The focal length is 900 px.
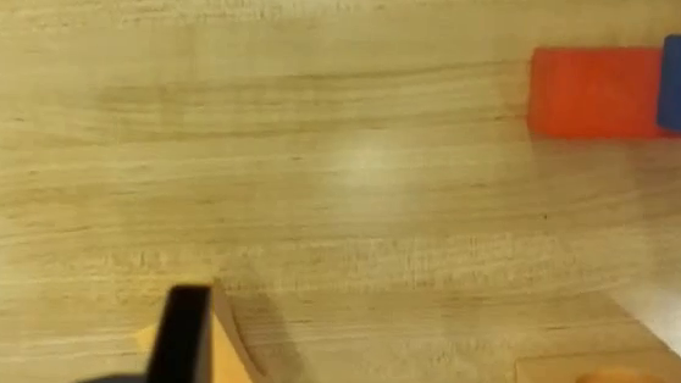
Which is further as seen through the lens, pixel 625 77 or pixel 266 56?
pixel 266 56

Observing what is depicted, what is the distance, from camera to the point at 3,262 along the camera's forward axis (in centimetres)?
43.1

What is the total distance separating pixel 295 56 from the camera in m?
0.41

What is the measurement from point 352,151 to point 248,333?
103 millimetres

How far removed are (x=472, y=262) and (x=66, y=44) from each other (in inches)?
8.54

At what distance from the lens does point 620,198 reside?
430mm

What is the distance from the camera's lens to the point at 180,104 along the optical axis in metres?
0.41

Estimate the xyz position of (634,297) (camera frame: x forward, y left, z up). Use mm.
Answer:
(441, -142, -52)

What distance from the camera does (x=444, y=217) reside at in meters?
0.43

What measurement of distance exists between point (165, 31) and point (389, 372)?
198 millimetres

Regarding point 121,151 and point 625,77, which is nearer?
point 625,77

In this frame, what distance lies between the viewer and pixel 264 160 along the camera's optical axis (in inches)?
16.54

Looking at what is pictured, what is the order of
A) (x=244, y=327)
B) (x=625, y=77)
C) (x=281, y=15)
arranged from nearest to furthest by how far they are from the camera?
(x=625, y=77), (x=281, y=15), (x=244, y=327)

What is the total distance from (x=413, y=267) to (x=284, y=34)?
0.13 meters

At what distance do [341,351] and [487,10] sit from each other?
0.18 metres

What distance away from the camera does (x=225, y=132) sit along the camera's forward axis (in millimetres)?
418

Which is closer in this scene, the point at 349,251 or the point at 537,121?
the point at 537,121

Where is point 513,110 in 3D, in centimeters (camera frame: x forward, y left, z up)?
(41.8, -7.9, 3.7)

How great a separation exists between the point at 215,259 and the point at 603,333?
0.19 metres

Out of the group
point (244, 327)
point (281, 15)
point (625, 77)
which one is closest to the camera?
point (625, 77)

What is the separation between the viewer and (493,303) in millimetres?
439

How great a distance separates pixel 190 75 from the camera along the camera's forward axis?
412 millimetres

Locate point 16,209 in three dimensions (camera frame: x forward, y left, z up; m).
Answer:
(0.425, 0.157, -0.009)
